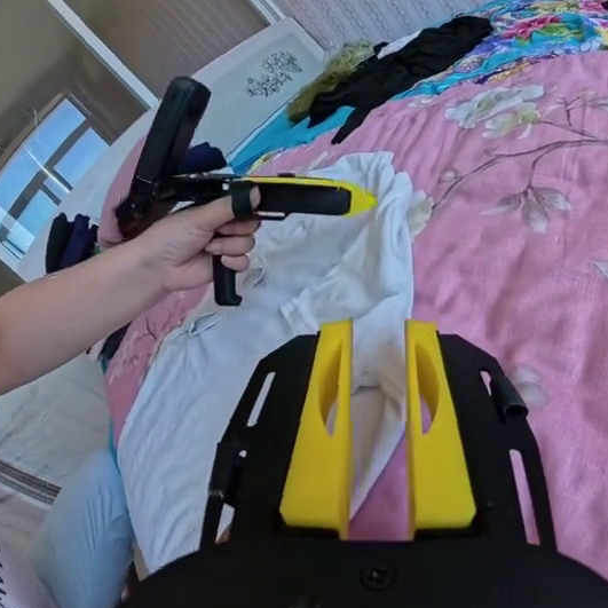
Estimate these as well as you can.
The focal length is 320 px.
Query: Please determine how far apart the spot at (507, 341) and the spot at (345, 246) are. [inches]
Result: 8 in.
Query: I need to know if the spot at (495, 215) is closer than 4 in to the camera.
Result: No.
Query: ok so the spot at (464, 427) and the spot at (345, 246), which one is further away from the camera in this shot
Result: The spot at (345, 246).
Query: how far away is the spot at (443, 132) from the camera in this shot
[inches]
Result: 13 in.
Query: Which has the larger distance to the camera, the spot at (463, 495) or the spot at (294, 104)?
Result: The spot at (294, 104).
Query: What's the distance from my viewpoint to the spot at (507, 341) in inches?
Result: 6 in.
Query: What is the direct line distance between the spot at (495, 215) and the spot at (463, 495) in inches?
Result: 8 in.
